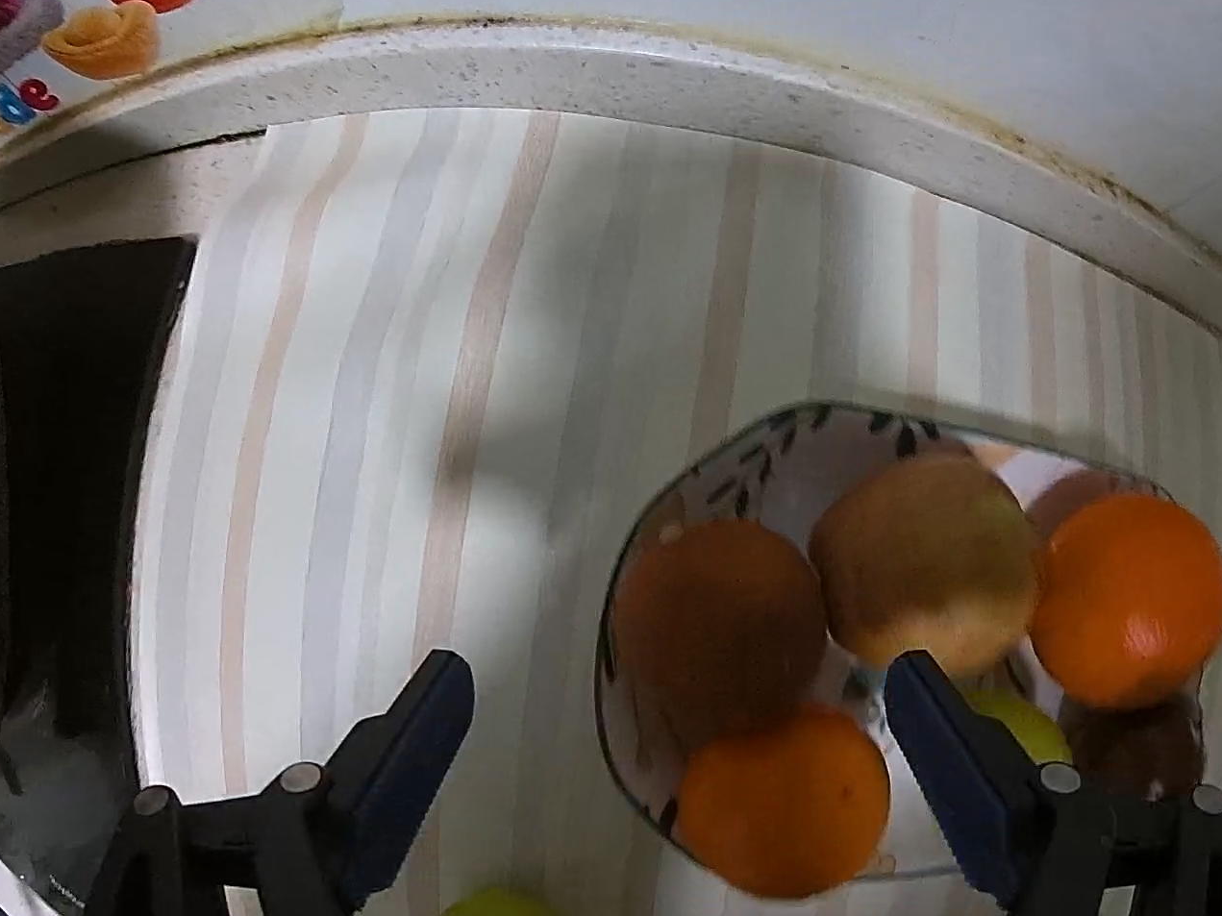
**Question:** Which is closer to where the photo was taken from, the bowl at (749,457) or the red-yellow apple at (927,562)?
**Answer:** red-yellow apple

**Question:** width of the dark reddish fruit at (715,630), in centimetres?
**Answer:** 5.5

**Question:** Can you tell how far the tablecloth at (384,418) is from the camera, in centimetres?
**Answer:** 18.8

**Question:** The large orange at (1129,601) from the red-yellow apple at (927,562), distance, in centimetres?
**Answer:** 7.7

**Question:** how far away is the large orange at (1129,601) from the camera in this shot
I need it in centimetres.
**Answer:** 14.0

